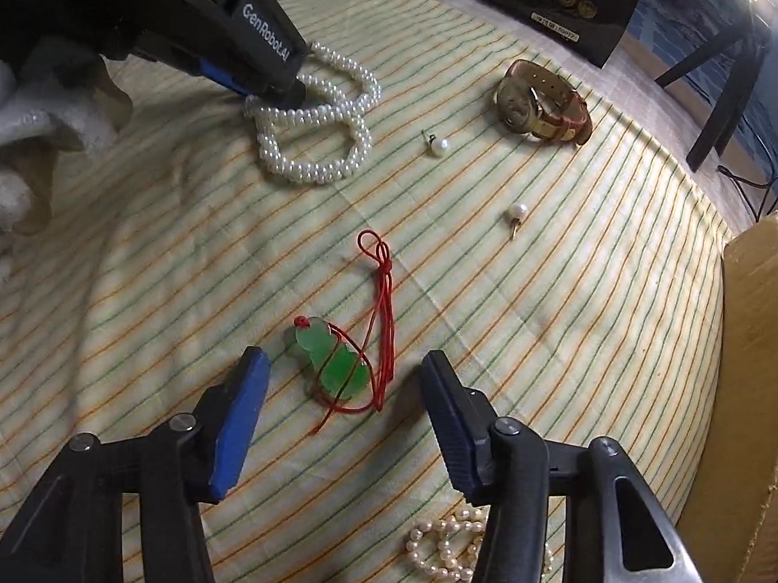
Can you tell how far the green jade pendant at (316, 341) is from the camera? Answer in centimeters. 12.2 cm
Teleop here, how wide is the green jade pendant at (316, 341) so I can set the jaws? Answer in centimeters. 1.4 cm
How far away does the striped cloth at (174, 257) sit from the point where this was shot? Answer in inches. 5.4 in
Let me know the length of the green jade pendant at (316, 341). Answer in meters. 0.029 m
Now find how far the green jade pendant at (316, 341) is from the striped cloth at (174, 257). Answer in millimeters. 69 mm
